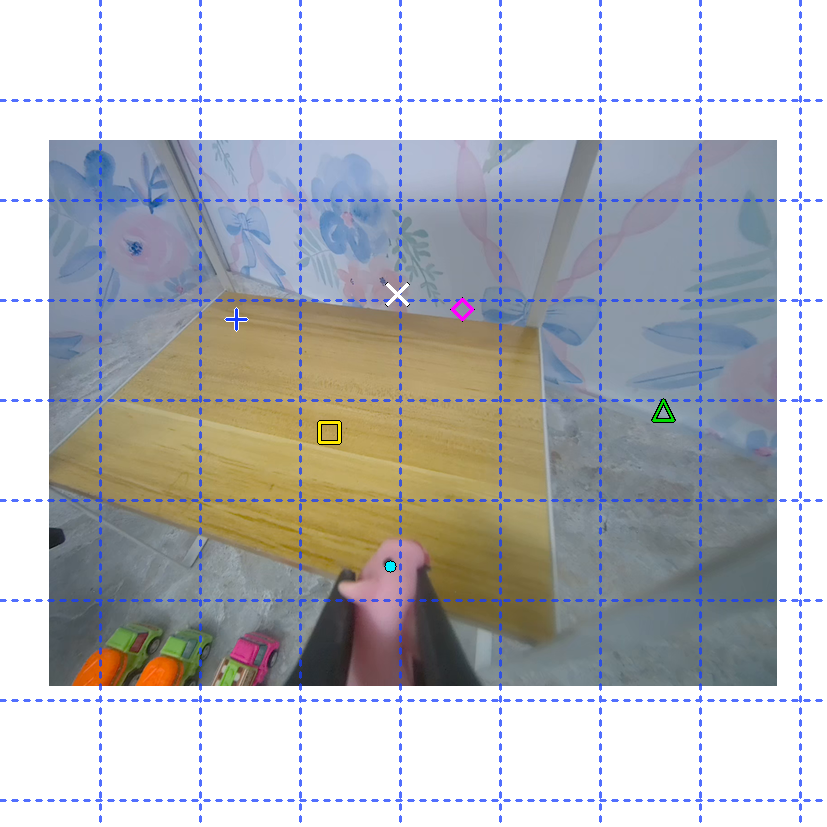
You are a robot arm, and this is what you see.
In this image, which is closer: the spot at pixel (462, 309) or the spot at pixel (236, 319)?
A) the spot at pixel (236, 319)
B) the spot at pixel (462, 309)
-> A
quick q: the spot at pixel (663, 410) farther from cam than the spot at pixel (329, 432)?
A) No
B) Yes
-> B
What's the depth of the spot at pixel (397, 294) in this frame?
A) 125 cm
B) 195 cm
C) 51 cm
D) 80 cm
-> C
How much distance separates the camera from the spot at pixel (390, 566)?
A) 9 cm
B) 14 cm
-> A
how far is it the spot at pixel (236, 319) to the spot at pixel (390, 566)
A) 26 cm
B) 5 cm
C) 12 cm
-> A
